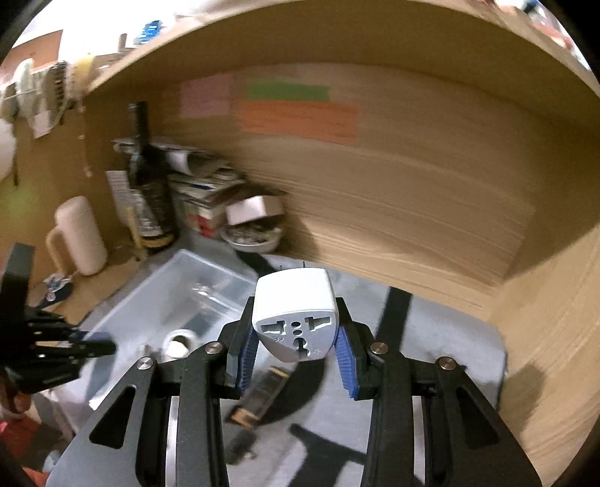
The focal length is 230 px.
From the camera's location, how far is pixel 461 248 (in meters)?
0.310

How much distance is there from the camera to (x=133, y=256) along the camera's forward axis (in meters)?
0.401

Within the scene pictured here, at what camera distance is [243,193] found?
366 millimetres

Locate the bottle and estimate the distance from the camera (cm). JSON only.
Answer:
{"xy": [144, 176], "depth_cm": 28.8}

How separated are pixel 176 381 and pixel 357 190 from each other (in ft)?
1.150

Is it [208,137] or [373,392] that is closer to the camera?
[373,392]

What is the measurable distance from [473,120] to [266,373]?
0.417 meters

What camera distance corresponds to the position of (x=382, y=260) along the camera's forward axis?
39.0 cm

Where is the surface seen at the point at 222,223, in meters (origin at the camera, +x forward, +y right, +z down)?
(0.399, -0.129, -0.046)

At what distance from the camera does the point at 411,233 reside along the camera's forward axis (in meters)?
0.344

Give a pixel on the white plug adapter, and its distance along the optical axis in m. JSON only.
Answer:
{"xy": [296, 318], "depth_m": 0.093}

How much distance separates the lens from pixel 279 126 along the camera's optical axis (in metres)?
0.350

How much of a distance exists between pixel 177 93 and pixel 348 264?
52.6cm

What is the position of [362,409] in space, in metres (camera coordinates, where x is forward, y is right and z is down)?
(0.201, 0.075, 0.175)

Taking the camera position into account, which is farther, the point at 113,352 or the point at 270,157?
the point at 270,157

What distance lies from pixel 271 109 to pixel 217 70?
14.4cm

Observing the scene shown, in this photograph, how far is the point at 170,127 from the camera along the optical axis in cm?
44.6

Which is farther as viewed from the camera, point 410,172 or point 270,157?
point 270,157

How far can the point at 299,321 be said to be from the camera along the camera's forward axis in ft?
0.309
